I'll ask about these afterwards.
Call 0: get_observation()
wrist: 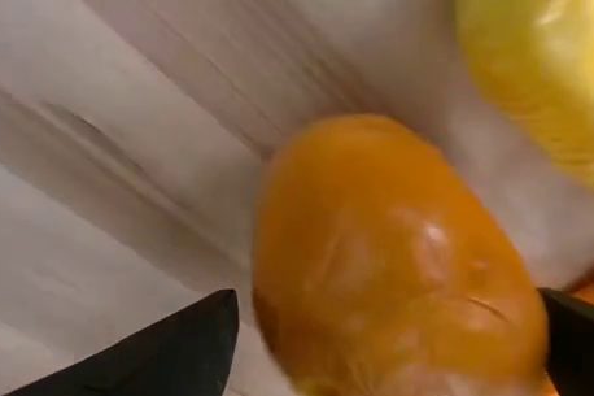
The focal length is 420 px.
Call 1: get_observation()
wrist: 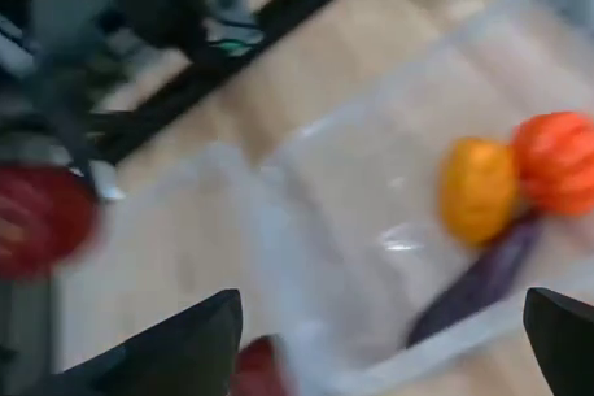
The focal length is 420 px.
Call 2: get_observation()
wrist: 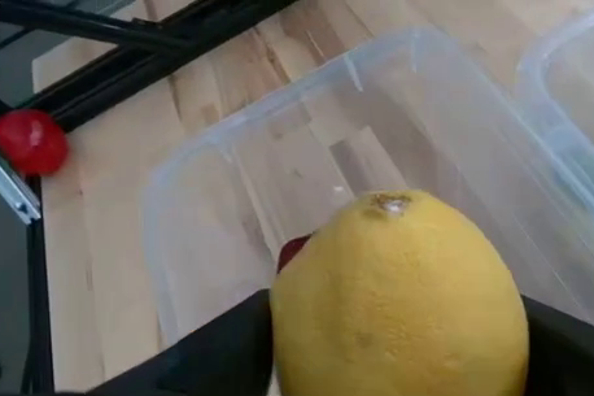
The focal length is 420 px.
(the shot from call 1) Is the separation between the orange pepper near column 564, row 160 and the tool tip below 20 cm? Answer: no
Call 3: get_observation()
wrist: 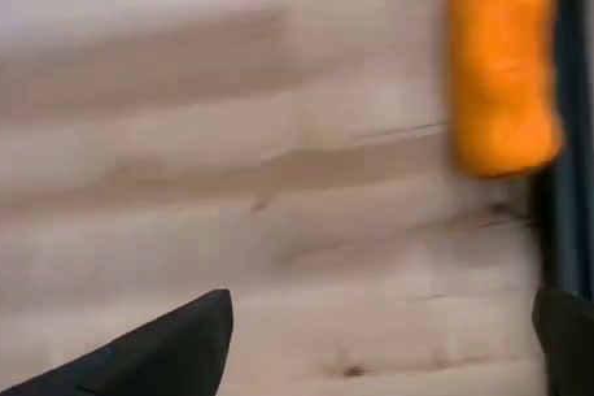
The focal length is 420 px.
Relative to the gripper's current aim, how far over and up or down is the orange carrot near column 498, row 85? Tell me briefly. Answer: Shift 4.5 cm right and 5.3 cm up.
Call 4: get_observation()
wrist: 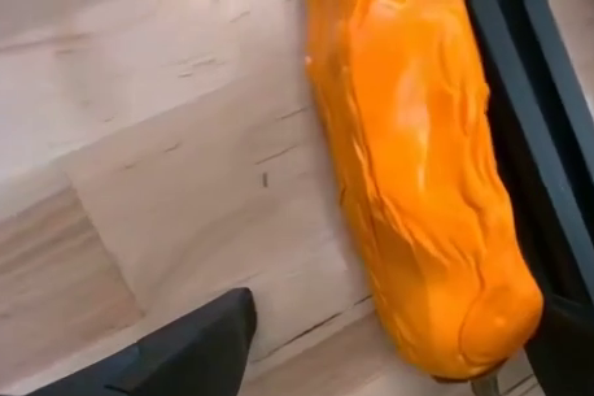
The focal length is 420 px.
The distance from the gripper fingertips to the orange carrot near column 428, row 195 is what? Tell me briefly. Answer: roughly 3.4 cm
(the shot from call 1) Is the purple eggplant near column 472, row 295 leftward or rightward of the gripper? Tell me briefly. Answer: Right.
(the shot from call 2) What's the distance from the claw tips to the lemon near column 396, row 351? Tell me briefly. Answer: Around 3.4 cm to the lemon near column 396, row 351.
